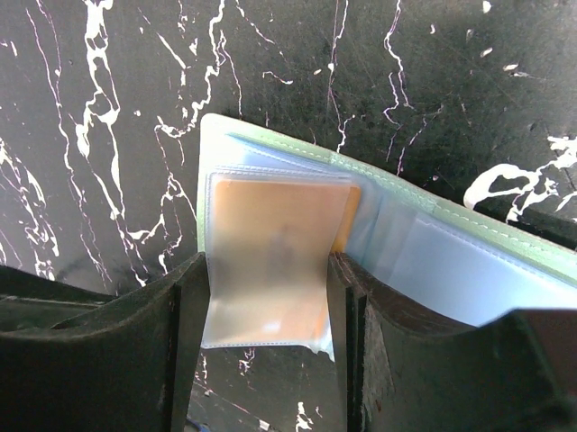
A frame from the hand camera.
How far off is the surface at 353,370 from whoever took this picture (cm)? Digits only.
9.9
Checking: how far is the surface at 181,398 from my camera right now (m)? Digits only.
0.099
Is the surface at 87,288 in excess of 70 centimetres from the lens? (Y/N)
N
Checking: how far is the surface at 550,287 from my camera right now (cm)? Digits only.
11.5
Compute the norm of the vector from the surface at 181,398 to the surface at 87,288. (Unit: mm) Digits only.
243
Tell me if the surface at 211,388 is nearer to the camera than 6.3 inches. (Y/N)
N
